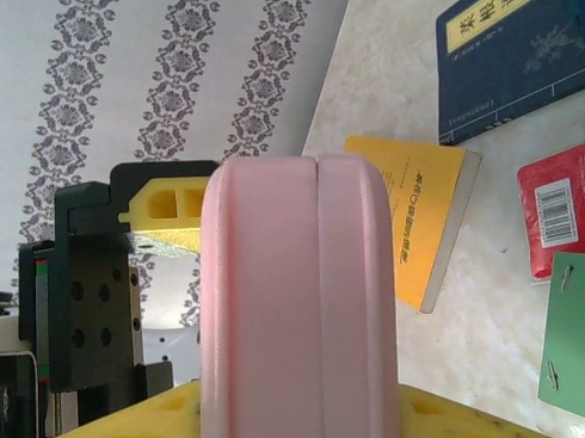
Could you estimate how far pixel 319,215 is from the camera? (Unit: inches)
2.9 in.

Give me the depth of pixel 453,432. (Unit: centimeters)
6.9 cm.

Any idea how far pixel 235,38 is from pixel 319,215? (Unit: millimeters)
704 mm.

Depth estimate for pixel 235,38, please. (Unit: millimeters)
716 mm.

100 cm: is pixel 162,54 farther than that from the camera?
No.

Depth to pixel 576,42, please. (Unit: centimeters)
31.2 cm.

